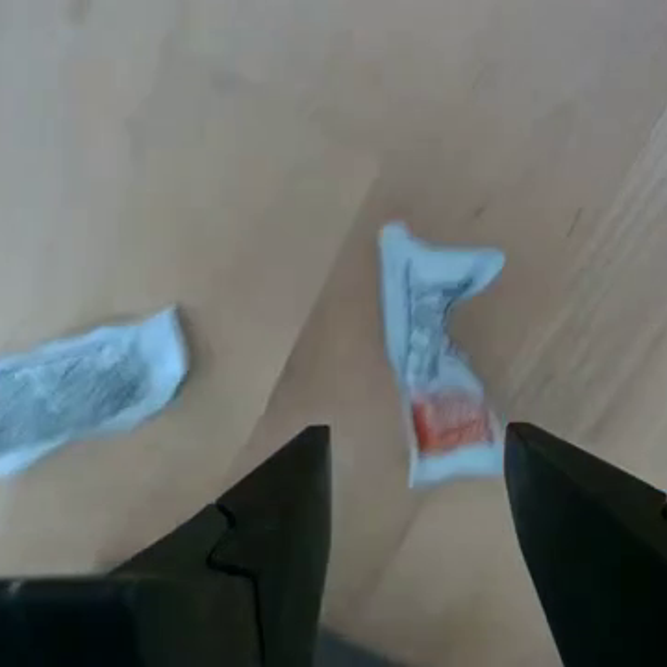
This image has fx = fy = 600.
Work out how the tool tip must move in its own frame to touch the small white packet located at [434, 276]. right: 0.5 centimeters, up: 2.5 centimeters, forward: 2.4 centimeters
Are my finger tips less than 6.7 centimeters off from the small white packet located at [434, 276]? yep
